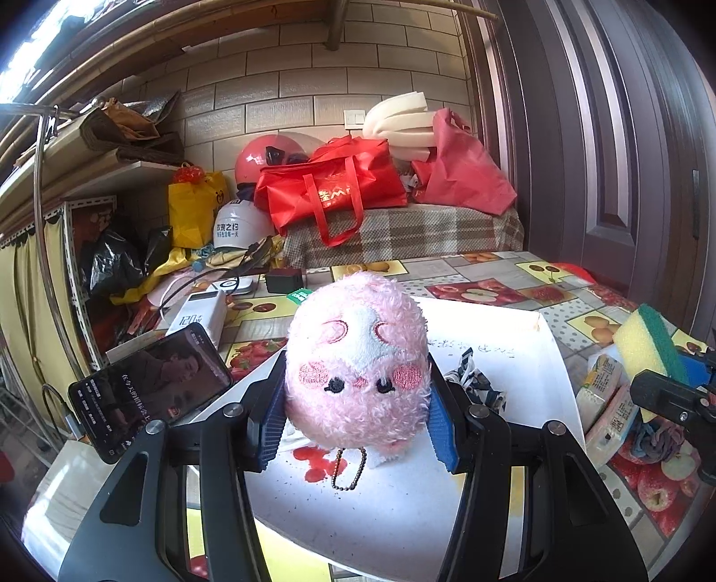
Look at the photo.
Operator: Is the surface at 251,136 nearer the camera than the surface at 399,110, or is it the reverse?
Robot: surface at 399,110
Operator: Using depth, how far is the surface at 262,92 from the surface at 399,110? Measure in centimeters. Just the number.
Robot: 57.7
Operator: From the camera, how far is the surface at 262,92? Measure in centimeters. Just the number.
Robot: 83.6
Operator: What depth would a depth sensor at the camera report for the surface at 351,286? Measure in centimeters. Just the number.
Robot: 10.6
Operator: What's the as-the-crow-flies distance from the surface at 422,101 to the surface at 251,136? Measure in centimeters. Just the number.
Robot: 64.8
